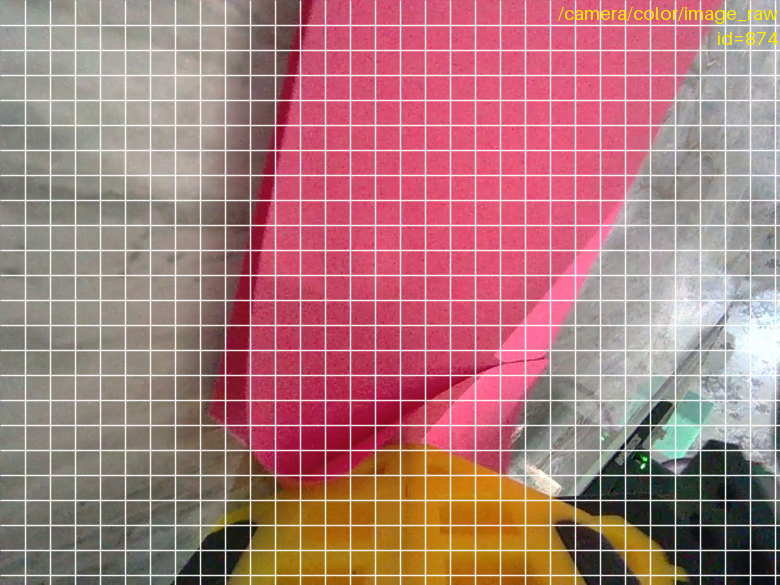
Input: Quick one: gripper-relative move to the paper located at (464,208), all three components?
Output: Right 0.9 cm, up 5.2 cm, forward 0.2 cm.
